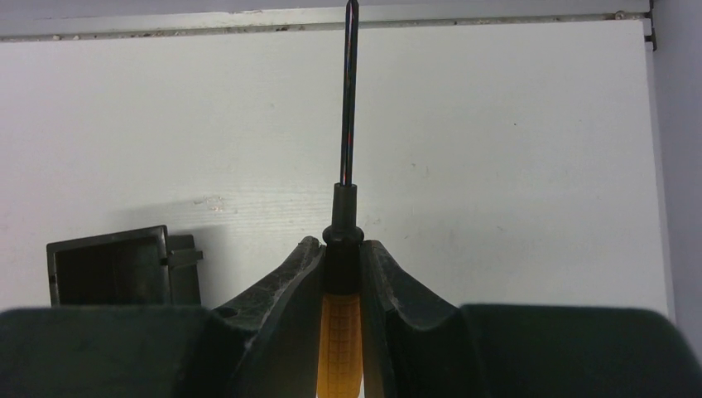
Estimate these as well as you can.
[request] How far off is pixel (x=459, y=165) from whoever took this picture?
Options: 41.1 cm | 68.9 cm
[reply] 41.1 cm
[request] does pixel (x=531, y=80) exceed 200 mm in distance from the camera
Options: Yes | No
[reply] Yes
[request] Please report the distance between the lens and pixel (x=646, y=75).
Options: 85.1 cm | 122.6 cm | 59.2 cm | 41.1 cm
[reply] 41.1 cm
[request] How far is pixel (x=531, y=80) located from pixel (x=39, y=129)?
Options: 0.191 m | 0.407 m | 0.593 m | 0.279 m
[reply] 0.593 m
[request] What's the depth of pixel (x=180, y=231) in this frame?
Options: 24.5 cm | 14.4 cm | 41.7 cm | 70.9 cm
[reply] 41.7 cm
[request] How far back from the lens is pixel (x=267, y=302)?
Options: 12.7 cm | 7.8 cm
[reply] 7.8 cm
